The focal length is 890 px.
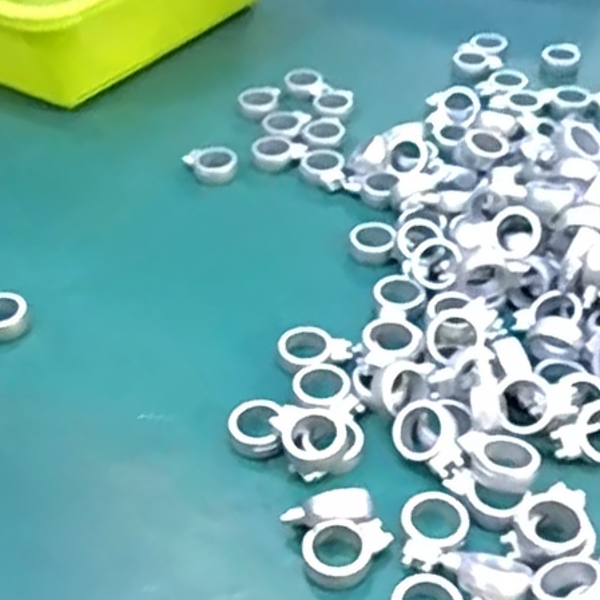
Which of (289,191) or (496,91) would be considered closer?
(289,191)

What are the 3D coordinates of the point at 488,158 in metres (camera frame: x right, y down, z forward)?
(0.108, -0.080, 0.521)

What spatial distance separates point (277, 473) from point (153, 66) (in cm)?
37.3

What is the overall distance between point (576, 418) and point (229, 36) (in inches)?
17.80

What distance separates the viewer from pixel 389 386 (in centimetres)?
38.3

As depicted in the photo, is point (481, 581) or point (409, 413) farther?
point (409, 413)

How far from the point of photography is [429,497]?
34.7 cm

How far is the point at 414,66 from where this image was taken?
2.459ft

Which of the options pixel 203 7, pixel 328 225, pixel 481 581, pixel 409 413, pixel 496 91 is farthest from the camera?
pixel 203 7

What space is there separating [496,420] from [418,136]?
8.88 inches

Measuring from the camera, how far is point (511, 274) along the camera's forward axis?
43.8 cm

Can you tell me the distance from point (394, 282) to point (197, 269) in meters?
0.14

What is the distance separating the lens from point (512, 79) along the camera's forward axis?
2.040 ft

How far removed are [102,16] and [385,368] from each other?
0.30 meters

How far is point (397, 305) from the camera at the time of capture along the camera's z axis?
17.26 inches

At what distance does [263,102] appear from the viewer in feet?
1.96

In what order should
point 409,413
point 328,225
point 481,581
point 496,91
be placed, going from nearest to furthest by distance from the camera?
point 481,581 < point 409,413 < point 328,225 < point 496,91

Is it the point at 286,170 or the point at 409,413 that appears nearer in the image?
the point at 409,413

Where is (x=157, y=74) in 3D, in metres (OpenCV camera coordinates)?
(-0.100, -0.156, 0.647)

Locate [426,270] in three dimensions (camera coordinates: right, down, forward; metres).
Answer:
(0.065, -0.015, 0.461)

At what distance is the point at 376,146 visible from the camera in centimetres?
53.5

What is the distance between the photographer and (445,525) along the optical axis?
1.106 ft

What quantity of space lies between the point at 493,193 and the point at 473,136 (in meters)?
0.08
